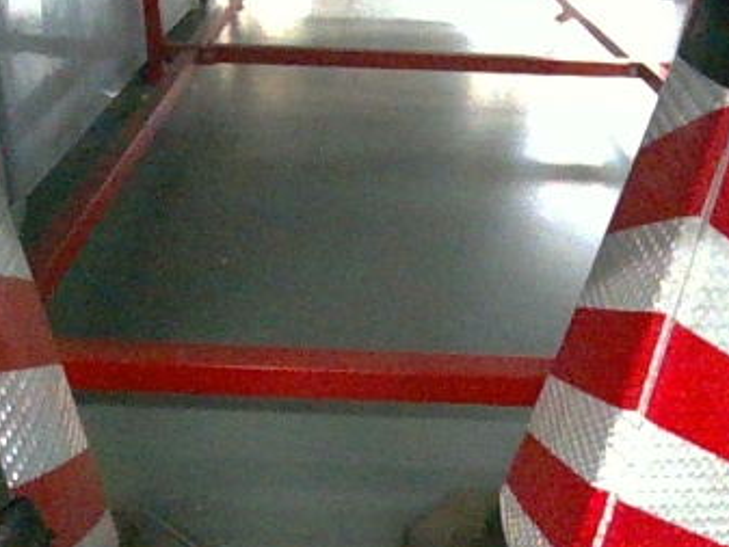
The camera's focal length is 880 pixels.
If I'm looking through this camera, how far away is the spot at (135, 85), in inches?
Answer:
About 83 in.
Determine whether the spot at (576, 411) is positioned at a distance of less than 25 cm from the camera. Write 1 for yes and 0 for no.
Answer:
0
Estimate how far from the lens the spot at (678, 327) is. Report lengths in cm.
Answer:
About 53 cm.
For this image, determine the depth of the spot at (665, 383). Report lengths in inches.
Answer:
About 21 in.
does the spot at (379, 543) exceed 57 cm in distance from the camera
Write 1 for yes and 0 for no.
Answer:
1
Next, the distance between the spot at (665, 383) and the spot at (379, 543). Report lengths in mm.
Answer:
About 405 mm.
